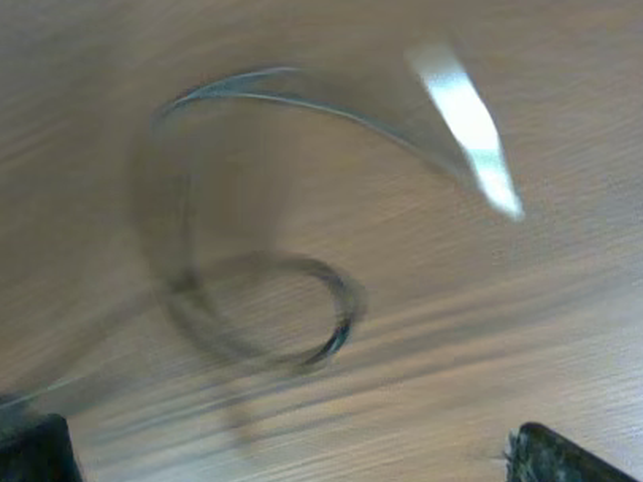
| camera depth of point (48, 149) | 242 millimetres |
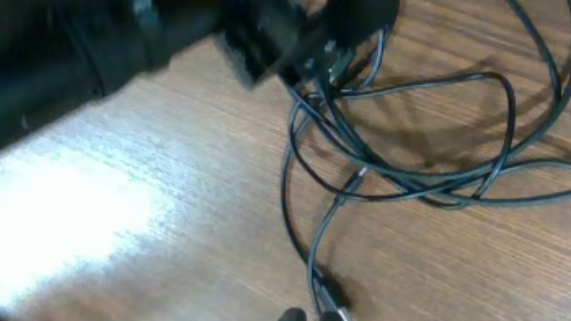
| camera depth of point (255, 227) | 349 millimetres |
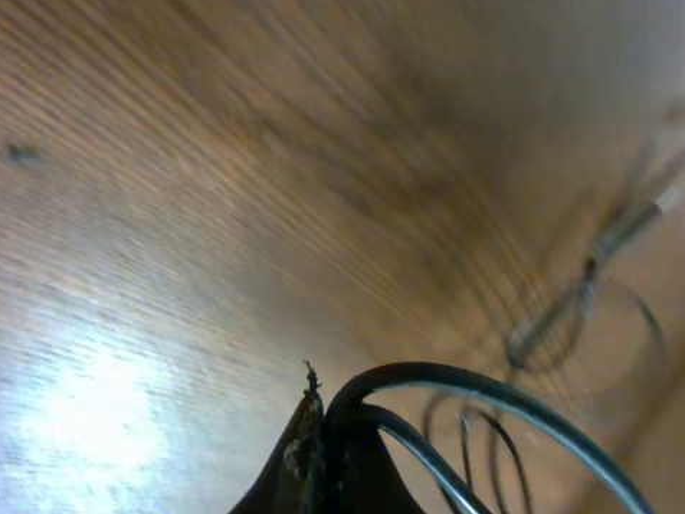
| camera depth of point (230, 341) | 140 millimetres |
